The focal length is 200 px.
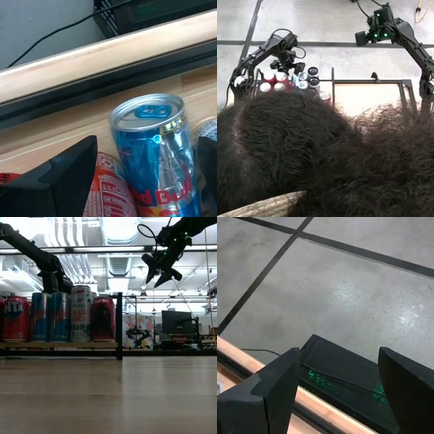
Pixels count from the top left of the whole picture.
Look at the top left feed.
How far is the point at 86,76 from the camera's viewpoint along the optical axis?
0.595ft

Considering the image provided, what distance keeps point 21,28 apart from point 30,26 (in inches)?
1.53

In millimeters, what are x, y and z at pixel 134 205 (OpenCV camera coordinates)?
(17, 66, 130)

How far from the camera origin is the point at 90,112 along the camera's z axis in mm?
196

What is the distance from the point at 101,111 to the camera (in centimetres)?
19.6

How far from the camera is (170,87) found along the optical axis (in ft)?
0.625

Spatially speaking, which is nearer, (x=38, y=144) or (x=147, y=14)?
(x=38, y=144)

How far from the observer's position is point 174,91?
7.60 inches

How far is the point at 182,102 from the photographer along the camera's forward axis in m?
0.123

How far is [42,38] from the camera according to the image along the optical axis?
2.956 ft

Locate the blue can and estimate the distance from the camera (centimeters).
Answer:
[155,157], 11.7 centimeters

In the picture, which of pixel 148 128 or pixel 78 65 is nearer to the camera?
pixel 148 128

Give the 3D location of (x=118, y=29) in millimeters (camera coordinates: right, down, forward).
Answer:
(26, -200, 493)

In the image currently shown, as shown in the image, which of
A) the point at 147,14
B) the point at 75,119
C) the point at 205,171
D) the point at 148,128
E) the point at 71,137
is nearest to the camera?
the point at 205,171

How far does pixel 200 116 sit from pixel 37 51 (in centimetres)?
90.6

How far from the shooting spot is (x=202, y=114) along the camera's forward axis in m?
0.163

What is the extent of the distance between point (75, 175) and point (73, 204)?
0.035 ft

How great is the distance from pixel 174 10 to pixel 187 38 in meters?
0.364
